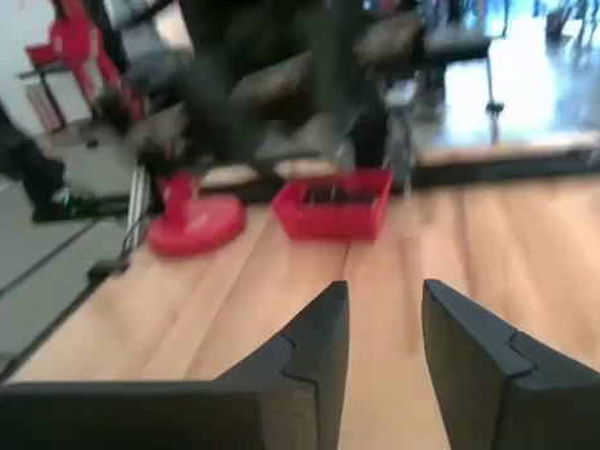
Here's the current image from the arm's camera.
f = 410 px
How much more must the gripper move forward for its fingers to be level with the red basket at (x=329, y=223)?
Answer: About 39.0 centimeters.
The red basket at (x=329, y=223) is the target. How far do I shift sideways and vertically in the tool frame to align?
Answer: Left: 3.6 centimeters, down: 12.1 centimeters.
